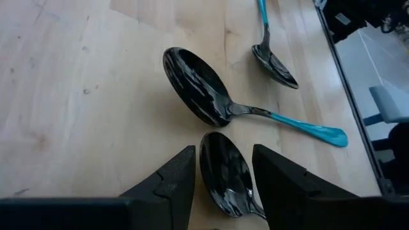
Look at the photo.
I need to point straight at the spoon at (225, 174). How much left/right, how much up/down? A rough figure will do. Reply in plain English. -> To aim the arm at the spoon at (225, 174), jog it 0 centimetres left and 1 centimetre down.
